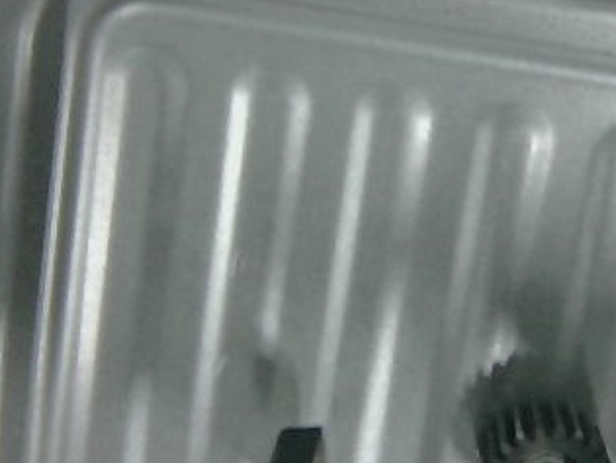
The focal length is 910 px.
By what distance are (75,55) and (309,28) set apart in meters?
0.038

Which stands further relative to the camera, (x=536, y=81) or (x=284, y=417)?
(x=284, y=417)

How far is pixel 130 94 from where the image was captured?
15.3 cm

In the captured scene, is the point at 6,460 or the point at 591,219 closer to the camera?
the point at 591,219

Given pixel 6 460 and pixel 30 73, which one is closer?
pixel 30 73

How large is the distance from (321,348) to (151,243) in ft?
0.112

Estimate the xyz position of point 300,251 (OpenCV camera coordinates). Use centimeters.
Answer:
(-0.1, 0.3, 15.7)

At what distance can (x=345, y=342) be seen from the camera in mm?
160

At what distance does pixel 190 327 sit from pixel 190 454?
23 mm

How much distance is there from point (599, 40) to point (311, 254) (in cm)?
6.0

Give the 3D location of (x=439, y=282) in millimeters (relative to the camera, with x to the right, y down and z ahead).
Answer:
(22, 9, 155)

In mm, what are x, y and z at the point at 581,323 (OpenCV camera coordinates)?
(47, 16, 154)

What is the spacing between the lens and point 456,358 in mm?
158

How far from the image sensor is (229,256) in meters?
0.158

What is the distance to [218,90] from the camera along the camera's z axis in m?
0.151

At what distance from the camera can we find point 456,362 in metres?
0.159

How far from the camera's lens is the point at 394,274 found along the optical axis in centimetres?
15.6

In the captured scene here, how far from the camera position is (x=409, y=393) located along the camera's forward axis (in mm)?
161

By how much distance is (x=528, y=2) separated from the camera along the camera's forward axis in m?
0.141

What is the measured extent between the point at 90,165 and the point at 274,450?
0.193 feet

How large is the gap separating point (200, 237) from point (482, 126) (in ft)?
0.167
